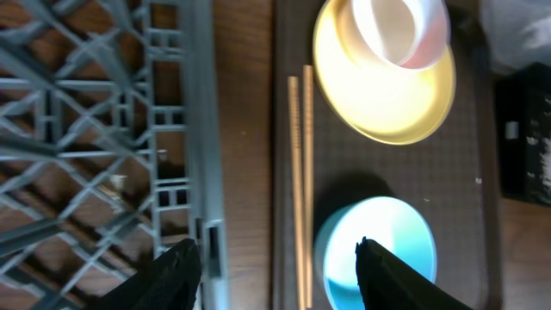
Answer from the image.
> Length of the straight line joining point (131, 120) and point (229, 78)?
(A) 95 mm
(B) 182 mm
(A) 95 mm
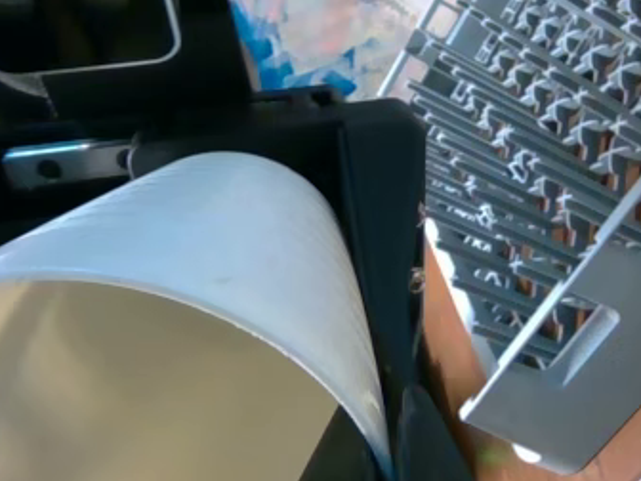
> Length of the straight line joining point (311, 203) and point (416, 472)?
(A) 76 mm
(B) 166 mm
(A) 76 mm
